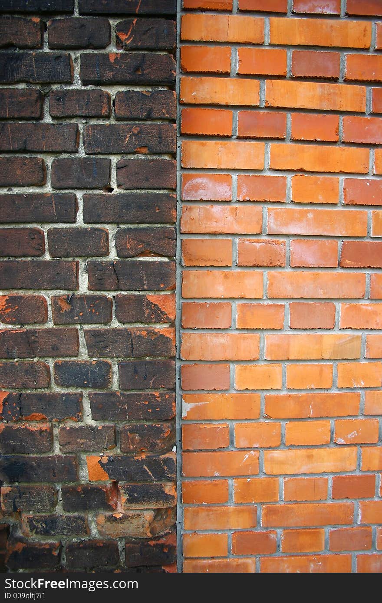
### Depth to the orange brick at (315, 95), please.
104.2 cm

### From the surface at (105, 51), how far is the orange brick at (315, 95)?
51.4 cm

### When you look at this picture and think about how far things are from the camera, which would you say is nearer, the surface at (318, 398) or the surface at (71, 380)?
the surface at (71, 380)

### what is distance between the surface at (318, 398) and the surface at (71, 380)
61.9 cm

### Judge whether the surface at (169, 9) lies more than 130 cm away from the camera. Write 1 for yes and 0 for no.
0

